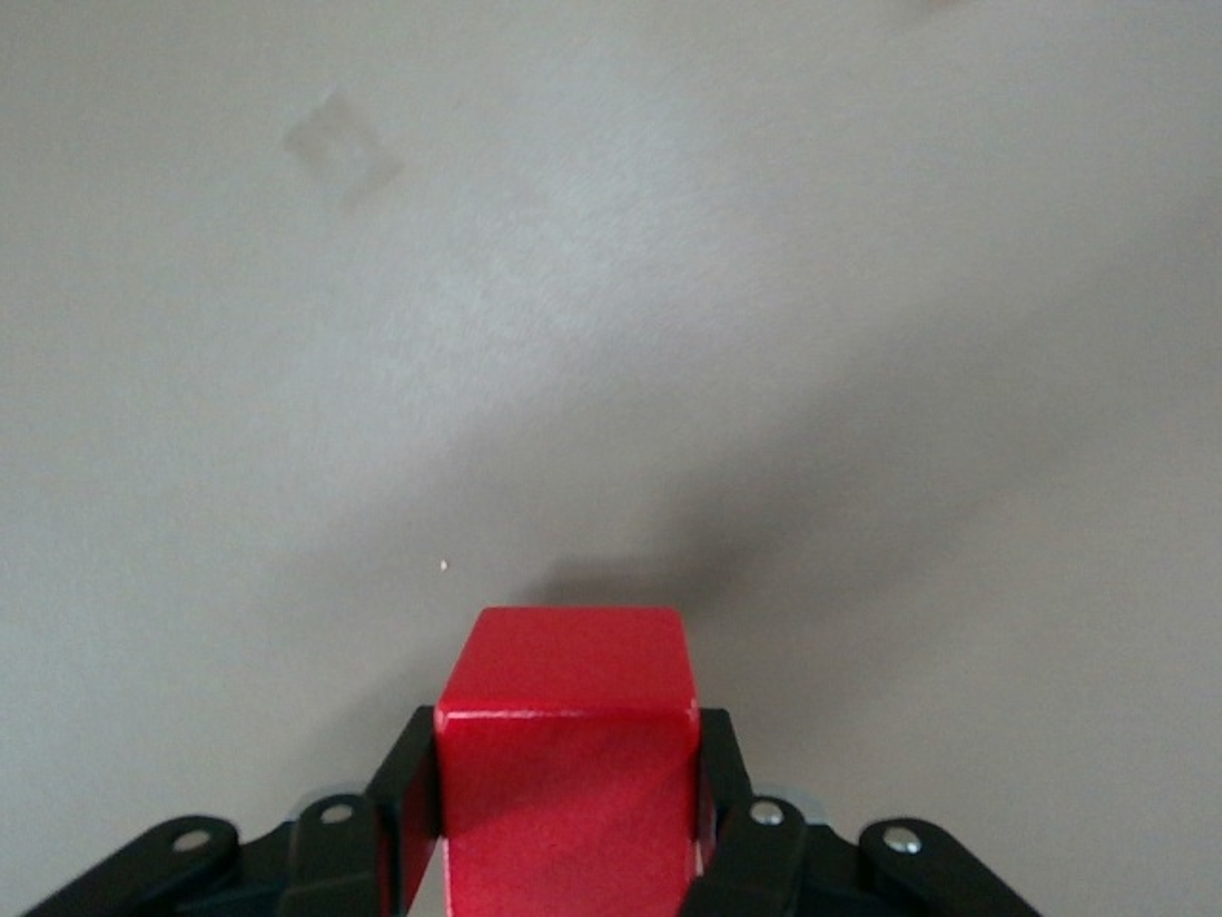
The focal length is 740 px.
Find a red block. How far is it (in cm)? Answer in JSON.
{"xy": [566, 707], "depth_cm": 14.0}
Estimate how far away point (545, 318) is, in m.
0.225
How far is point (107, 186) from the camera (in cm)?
21.3
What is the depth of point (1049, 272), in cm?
23.3
